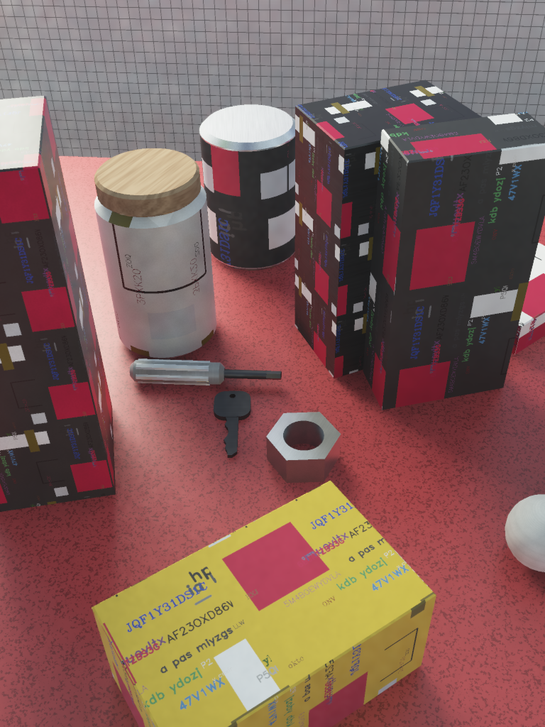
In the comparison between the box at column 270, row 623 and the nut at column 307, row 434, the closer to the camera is the box.
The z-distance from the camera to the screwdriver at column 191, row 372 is 521 mm.
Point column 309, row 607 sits 333 mm from the camera.
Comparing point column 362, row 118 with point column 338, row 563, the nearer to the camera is point column 338, row 563.
